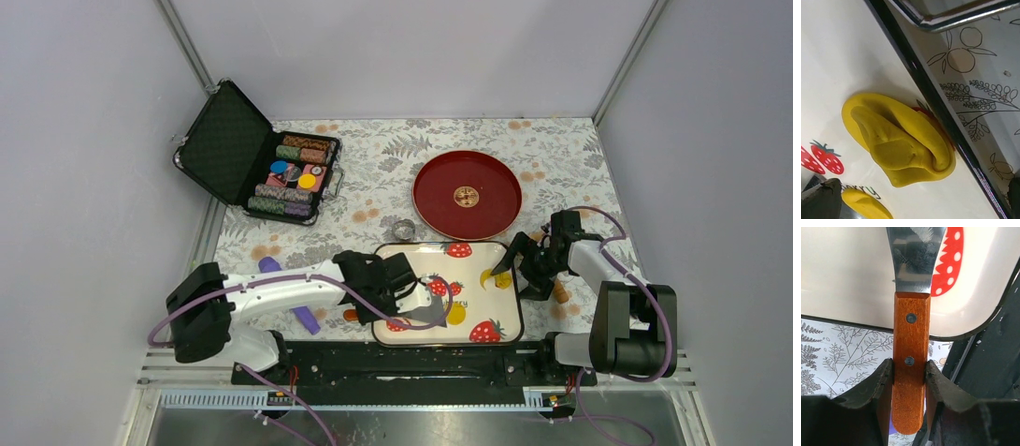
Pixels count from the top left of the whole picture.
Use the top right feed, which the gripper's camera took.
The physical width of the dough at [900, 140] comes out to 32 millimetres.
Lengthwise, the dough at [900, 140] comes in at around 56 millimetres.
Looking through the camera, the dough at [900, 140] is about 135 millimetres away.
